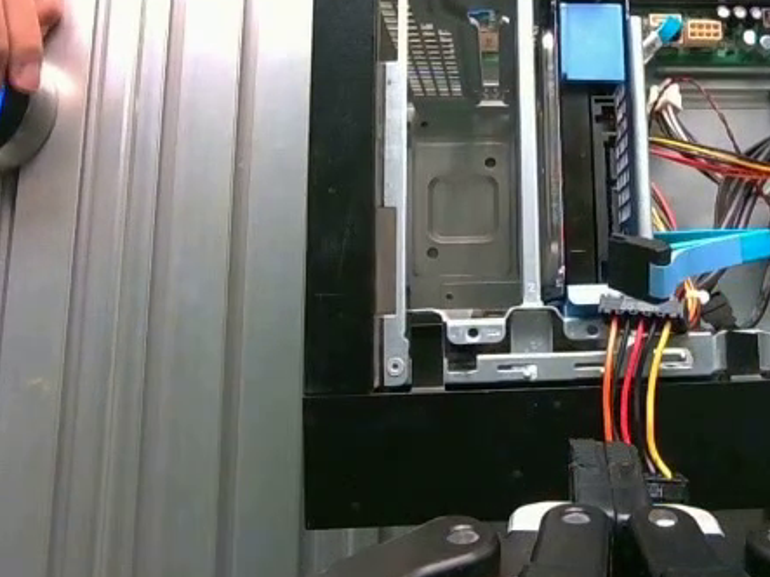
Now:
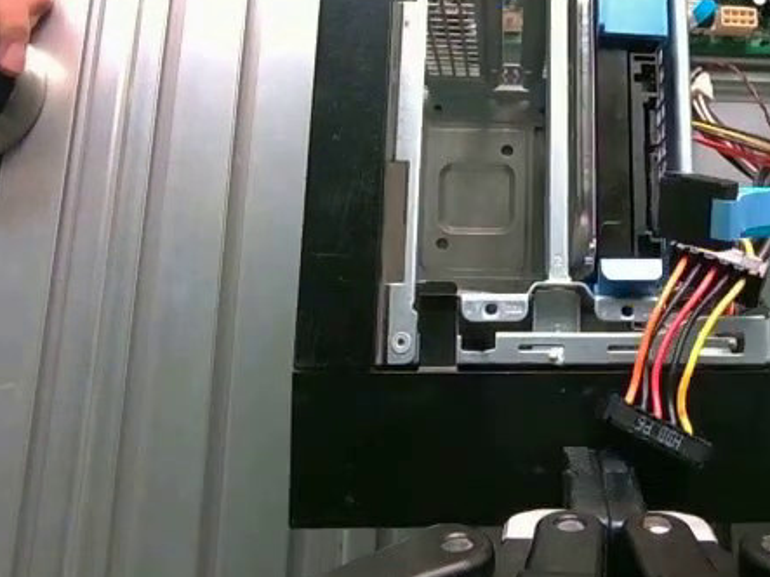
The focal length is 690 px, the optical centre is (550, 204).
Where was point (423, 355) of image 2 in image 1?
[414, 377]
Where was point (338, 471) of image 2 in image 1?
[345, 479]
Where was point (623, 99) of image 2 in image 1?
[585, 139]
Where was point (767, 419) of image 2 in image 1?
[711, 423]
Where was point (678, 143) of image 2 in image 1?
[638, 178]
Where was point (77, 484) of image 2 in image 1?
[106, 481]
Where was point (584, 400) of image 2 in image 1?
[555, 414]
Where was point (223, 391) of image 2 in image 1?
[235, 393]
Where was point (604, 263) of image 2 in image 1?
[570, 289]
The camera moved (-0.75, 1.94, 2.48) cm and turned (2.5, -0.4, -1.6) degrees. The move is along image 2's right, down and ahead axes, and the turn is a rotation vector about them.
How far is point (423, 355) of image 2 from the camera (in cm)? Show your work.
Same point in image 1: (414, 377)
Lens distortion: small
Corrected for the turn = (414, 377) rotated by (-2.5, 0.4, 1.6) degrees = (412, 405)
Parallax in y = 405 - 355 = 50 px
Pixels from centre = 405 - 204 = 201 px
Depth = (focal length * move down - pixels from centre * move ahead) / parallax = (690 * 1.94 - 201 * 2.48) / 50 = (1338.6 - 498.48) / 50 = 840.12 / 50 = 16.8 cm
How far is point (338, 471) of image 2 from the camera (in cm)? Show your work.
Same point in image 1: (345, 479)
Lens distortion: small
Corrected for the turn = (345, 479) rotated by (-2.5, 0.4, 1.6) degrees = (338, 508)
Parallax in y = 508 - 471 = 37 px
Pixels from centre = 508 - 204 = 304 px
Depth = (focal length * move down - pixels from centre * move ahead) / parallax = (690 * 1.94 - 304 * 2.48) / 37 = (1338.6 - 753.92) / 37 = 584.68 / 37 = 15.8 cm
